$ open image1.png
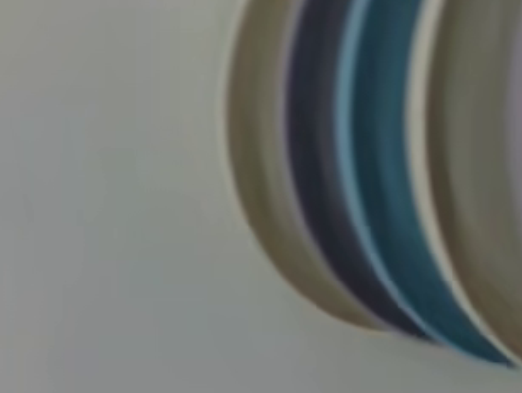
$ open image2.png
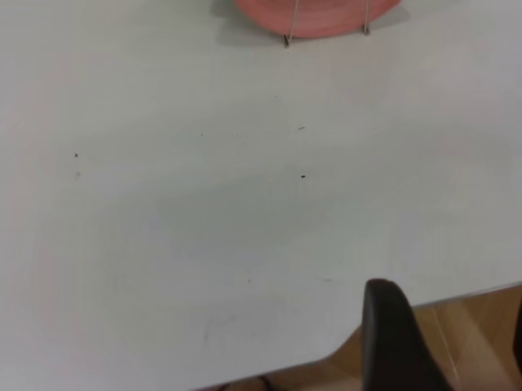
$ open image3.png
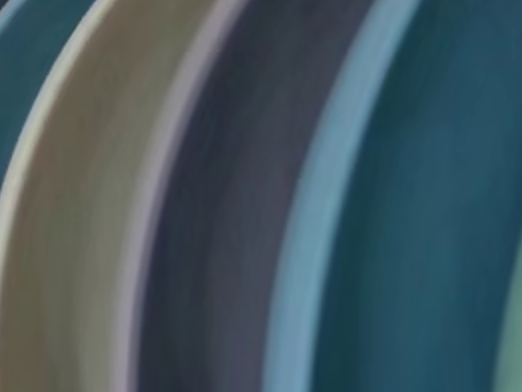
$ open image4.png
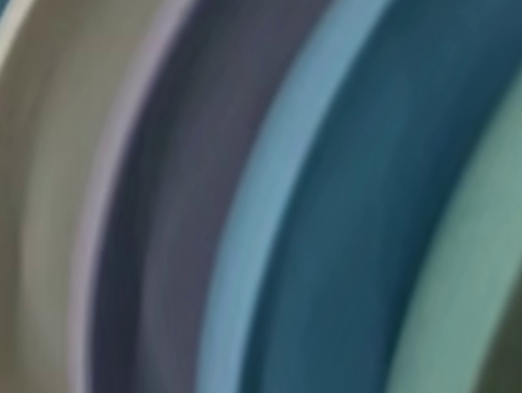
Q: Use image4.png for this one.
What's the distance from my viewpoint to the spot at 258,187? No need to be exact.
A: 174 millimeters from the camera.
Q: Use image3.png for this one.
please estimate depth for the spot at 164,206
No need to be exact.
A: The spot at 164,206 sits about 178 millimeters away.
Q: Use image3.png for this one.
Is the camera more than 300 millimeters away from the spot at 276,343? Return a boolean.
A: false
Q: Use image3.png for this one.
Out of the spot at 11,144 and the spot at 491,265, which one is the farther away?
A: Looks like the spot at 11,144.
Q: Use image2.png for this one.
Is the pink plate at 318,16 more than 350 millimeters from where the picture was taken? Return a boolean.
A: true
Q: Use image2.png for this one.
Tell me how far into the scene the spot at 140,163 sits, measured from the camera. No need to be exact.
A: 468 millimeters from the camera.
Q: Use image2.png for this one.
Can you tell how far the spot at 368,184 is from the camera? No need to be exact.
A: I'd say 455 millimeters.
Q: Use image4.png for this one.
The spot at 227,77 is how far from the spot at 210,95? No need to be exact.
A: It comes to 4 millimeters.
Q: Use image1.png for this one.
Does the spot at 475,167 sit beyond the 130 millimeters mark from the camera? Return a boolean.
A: true
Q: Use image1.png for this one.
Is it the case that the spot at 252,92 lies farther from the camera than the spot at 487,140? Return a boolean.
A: true
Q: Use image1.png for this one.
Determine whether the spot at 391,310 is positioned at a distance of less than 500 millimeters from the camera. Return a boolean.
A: true
